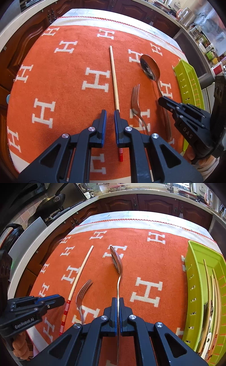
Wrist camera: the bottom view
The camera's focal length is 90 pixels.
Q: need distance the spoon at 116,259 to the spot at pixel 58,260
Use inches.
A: 8.3 inches.
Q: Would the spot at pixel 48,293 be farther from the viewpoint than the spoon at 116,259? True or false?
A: True.
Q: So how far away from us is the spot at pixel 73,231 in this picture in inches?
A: 12.8 inches.
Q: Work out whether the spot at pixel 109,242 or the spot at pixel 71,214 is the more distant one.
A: The spot at pixel 71,214.
